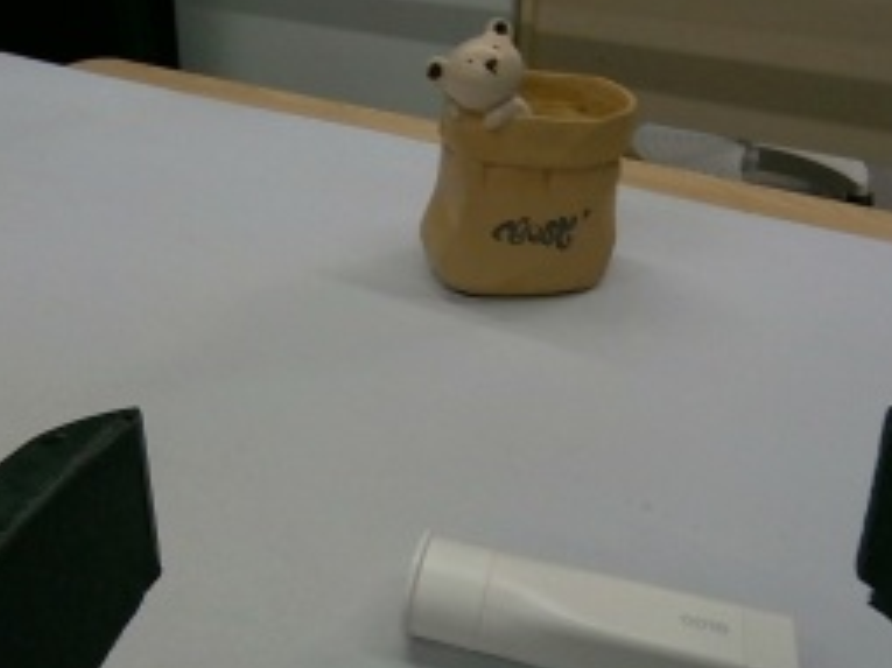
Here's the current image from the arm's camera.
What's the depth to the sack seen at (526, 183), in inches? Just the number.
11.4
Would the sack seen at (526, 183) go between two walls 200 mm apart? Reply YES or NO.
YES.
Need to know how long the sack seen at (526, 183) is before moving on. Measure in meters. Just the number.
0.100
